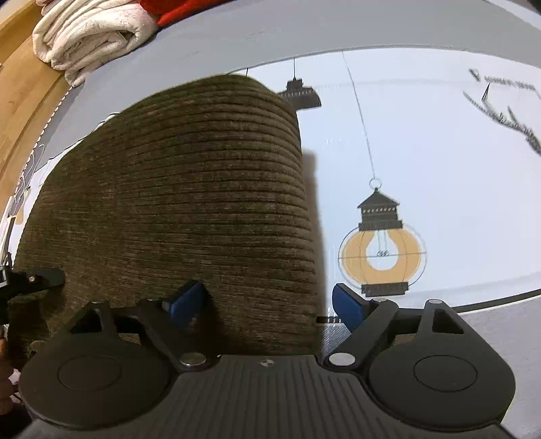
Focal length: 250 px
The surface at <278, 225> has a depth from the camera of 13.4 cm.
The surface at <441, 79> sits 19.6 cm from the camera.
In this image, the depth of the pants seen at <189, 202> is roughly 14.0 cm.
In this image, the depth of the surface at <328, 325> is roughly 14.9 cm.
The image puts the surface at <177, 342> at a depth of 6.4 cm.
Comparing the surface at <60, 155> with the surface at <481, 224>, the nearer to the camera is the surface at <481, 224>.
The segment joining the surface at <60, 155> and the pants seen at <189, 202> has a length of 60.1 cm.
